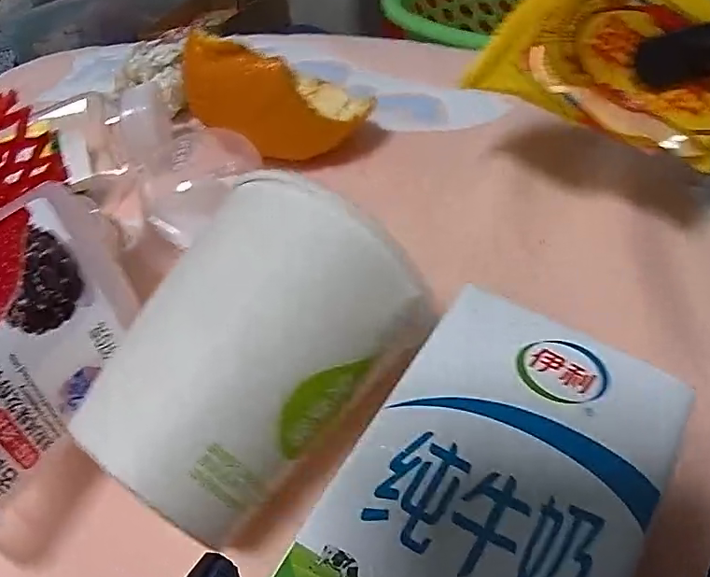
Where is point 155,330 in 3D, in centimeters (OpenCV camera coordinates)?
(-4.8, 0.8, 13.2)

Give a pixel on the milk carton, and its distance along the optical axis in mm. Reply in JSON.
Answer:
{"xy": [472, 555], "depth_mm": 99}

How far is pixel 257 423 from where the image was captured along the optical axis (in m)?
0.127

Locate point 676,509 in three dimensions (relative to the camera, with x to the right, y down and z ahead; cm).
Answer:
(9.0, 6.1, 13.5)

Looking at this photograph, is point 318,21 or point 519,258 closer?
point 519,258

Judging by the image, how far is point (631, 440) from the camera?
4.34 inches

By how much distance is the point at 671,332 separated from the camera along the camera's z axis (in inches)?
6.88

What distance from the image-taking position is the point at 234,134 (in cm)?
24.9

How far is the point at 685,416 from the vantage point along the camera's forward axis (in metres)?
0.114

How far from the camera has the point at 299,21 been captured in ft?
3.966

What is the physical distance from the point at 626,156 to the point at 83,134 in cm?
25.7

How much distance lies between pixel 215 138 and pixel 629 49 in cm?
18.3

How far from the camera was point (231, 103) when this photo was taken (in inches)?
9.27

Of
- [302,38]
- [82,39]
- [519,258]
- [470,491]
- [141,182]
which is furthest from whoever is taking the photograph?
[82,39]

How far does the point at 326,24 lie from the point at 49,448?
1.222 m

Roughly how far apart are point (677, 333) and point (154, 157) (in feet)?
0.808

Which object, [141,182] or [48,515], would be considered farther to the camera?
[141,182]

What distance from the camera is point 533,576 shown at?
3.72 inches
